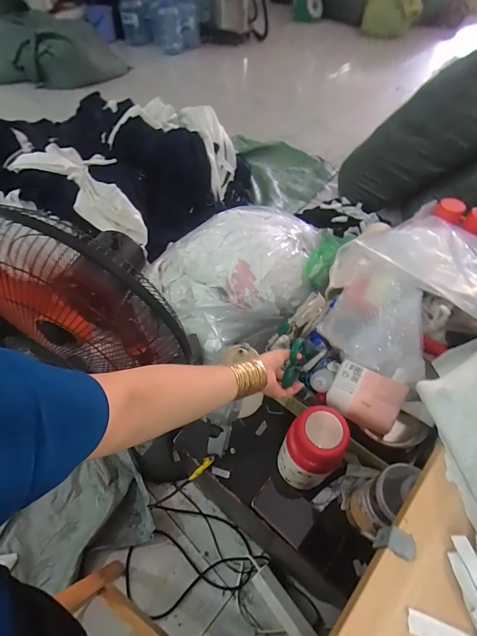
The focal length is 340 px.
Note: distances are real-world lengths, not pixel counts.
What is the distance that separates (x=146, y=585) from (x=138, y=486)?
25.0cm

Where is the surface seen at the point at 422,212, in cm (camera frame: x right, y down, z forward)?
(48.3, -27.8, 89.5)

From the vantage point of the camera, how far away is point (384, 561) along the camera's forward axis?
1.016ft

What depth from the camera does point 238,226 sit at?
1229mm

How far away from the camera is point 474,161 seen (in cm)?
138.2

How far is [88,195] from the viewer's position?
1.284 metres

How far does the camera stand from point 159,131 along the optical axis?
5.215ft

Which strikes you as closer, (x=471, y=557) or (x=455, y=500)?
(x=471, y=557)

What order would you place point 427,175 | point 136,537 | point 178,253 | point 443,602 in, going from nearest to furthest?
1. point 443,602
2. point 136,537
3. point 178,253
4. point 427,175

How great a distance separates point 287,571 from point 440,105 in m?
1.660

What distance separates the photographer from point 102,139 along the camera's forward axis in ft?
5.220

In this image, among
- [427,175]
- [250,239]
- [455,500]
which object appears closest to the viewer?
[455,500]

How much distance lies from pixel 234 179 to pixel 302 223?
661 mm

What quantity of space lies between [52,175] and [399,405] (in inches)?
55.37

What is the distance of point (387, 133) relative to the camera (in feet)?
4.863

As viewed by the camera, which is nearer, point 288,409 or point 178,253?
point 288,409

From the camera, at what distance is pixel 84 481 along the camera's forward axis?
1.078 metres

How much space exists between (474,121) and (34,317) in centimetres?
159.9

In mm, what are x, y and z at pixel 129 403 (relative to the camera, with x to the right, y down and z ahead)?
(-100, 79, 311)

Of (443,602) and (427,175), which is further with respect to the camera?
(427,175)

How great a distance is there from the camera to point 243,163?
183.2 cm

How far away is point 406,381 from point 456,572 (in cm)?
37.4

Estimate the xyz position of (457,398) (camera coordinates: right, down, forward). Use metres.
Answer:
(0.247, 0.091, 0.384)
